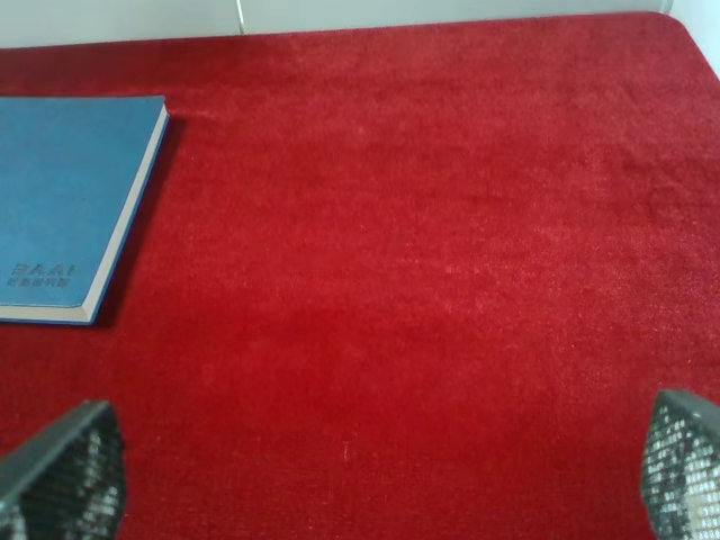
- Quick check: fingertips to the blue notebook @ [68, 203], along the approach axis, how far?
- Approximately 36.0 cm
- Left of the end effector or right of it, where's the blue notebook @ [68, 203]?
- Left
